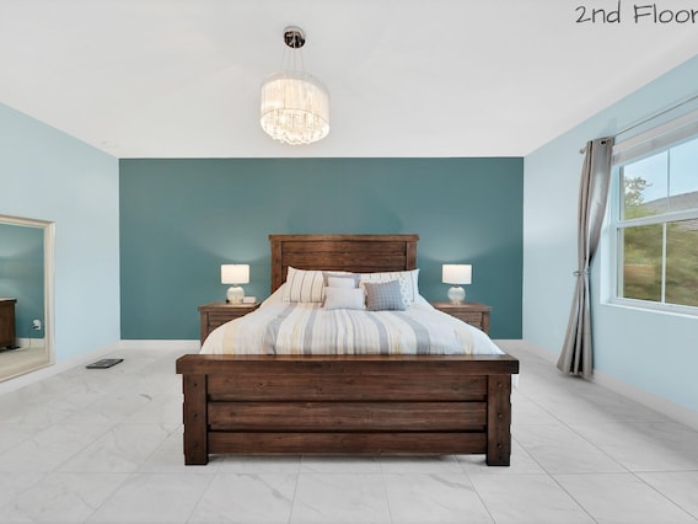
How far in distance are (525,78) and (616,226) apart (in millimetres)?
1657

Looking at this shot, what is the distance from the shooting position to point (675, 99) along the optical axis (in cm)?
240

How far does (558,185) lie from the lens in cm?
361

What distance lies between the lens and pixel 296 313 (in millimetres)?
2608

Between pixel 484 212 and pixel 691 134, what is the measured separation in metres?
2.04

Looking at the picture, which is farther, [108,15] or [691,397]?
[691,397]

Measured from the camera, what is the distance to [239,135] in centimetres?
345

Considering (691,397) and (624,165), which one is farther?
(624,165)

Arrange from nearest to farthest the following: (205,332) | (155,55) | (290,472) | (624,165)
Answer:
(290,472)
(155,55)
(624,165)
(205,332)

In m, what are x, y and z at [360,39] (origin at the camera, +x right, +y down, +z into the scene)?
(0.07, -1.38, 2.01)

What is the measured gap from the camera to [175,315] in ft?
13.7

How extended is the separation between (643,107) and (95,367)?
567 centimetres

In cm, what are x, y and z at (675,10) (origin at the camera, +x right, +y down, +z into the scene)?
(182, -140, 185)

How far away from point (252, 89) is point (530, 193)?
11.4 ft

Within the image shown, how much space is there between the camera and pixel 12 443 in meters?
1.99

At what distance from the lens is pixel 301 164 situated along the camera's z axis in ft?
13.6

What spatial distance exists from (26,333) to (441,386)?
382 cm

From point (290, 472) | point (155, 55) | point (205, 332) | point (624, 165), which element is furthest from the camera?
point (205, 332)

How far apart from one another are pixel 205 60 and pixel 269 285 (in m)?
2.60

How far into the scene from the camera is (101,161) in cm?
387

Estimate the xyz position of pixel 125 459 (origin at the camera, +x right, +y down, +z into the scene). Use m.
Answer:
(-1.30, 1.14, 1.85)

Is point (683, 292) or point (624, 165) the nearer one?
point (683, 292)

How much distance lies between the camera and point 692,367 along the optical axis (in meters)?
2.26
